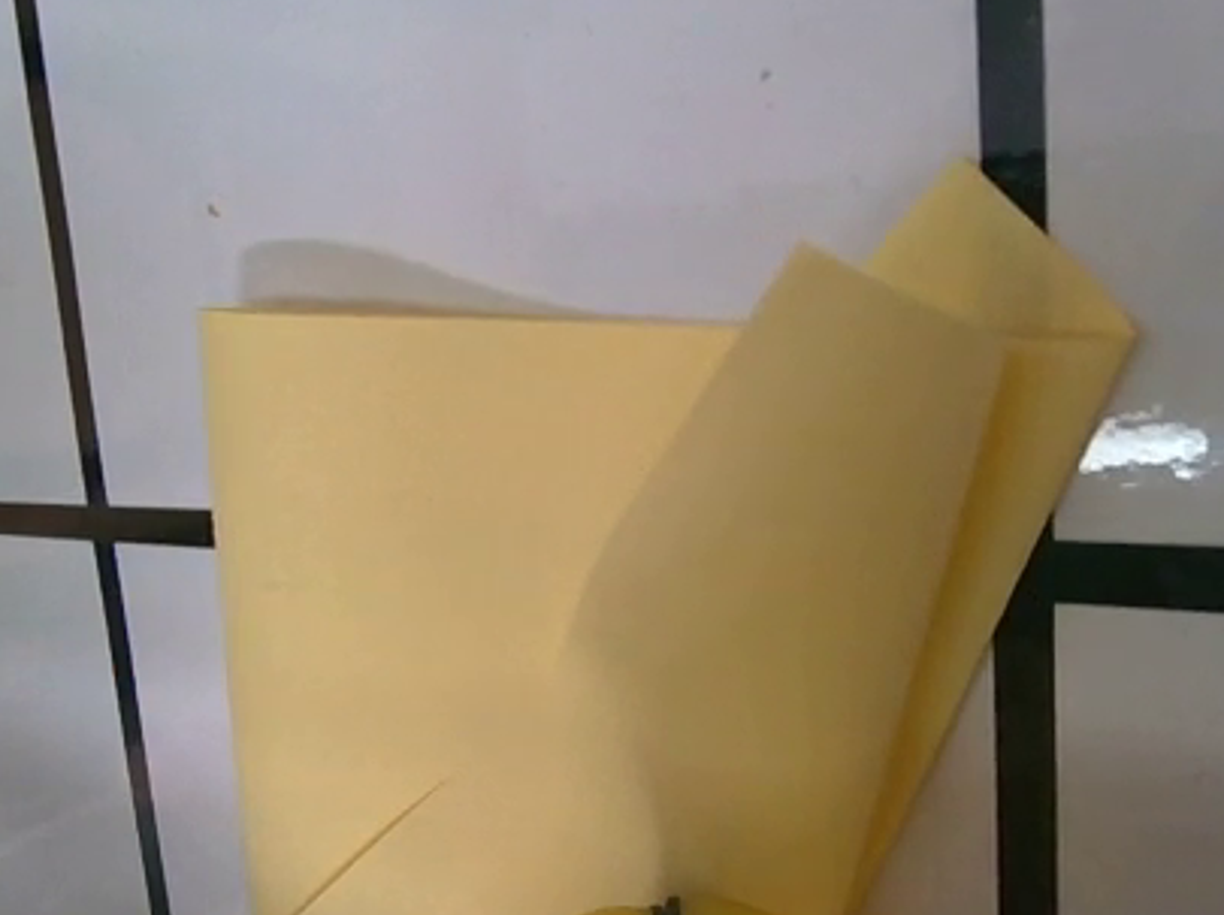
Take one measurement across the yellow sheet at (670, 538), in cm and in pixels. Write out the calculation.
Actual size ≈ 4.4 cm
Edge pixels: (628, 321), (742, 899)
Size in pixels = √((742 - 628)² + (899 - 321)²) = 589 px
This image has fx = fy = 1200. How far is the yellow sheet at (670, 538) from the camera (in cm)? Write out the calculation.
Depth = focal length × actual size / size in pixels = 1200 × 4.4 / 589 = 9.0 cm
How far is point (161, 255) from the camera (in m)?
0.116
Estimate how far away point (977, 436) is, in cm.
7.3
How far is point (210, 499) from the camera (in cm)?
11.9
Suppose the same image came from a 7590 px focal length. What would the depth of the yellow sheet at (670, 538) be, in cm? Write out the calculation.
Depth = focal length × actual size / size in pixels = 7590 × 4.4 / 589 = 56.7 cm
